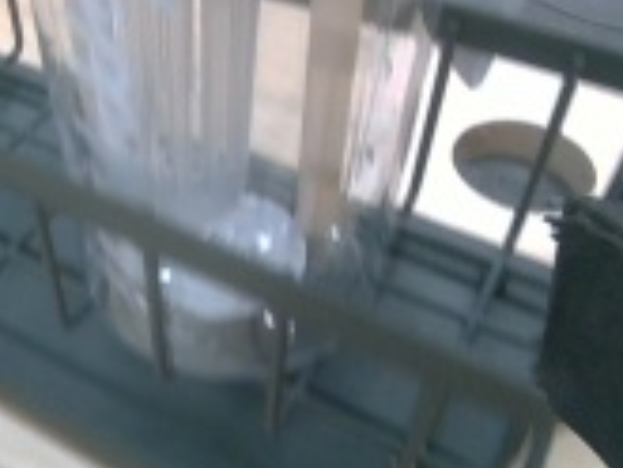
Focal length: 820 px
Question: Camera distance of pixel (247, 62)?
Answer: Approximately 12.8 centimeters

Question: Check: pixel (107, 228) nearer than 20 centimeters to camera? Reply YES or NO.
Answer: YES

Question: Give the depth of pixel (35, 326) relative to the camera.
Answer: Approximately 22.1 centimeters

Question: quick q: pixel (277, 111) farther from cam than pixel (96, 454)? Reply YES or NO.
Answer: NO

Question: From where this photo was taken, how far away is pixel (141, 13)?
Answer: Approximately 12.3 centimeters

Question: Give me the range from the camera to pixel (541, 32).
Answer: Approximately 19.6 centimeters

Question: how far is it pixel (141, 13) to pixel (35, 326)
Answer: Approximately 12.6 centimeters

